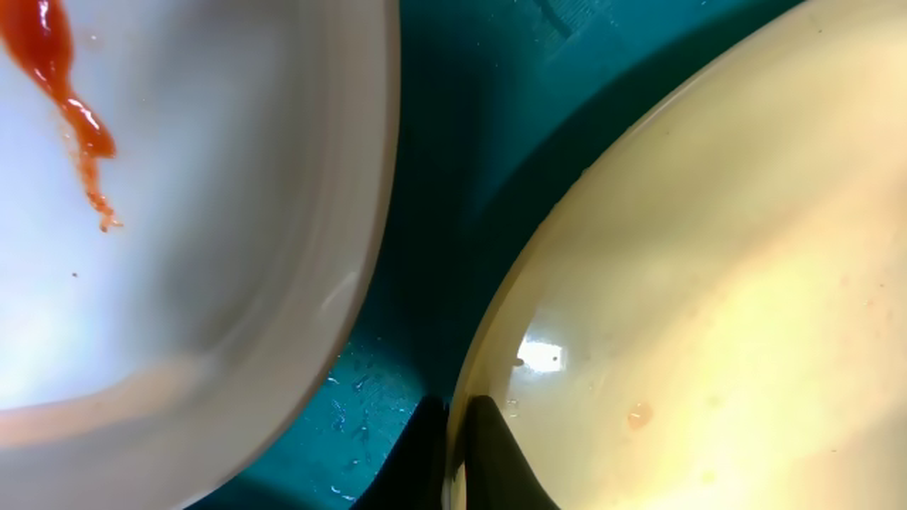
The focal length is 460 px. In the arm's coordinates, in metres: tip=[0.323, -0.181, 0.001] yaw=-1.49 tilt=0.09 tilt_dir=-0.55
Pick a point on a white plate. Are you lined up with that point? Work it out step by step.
White plate: at (167, 349)
Where the gripper would land: (450, 395)
Gap right in the image ~ -0.055 m
Gap up in the image ~ 0.017 m
Image right, in the arm's axes = (cos(yaw), sin(yaw)) = (cos(-1.49), sin(-1.49)) = (0.081, -0.997)
Image up, in the arm's axes = (-sin(yaw), cos(yaw)) = (0.997, 0.081)
Move = gap right * image right + gap up * image up = -0.055 * (0.081, -0.997) + 0.017 * (0.997, 0.081) = (0.012, 0.056) m
New position = tip + move = (0.323, -0.181) + (0.012, 0.056) = (0.335, -0.125) m
Length of the move = sqrt(0.012**2 + 0.056**2) = 0.057 m
Lined up (within 0.02 m)? 0.057 >= 0.02, so no
